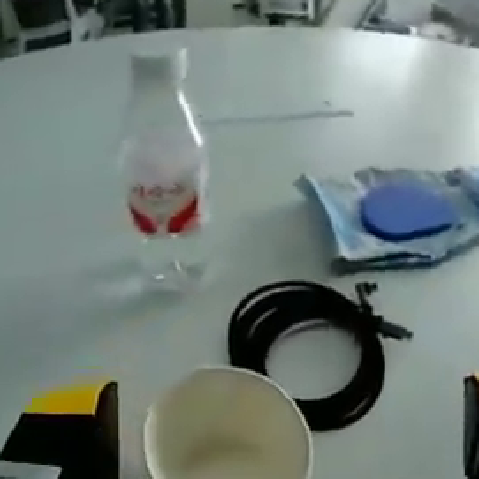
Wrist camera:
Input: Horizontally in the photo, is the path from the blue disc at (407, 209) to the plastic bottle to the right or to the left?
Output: left
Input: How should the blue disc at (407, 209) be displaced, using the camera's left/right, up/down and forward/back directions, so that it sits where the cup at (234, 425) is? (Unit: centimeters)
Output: 15.3 centimeters to the left, 11.4 centimeters down, 20.2 centimeters back
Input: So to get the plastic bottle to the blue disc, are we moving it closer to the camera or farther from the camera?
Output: farther
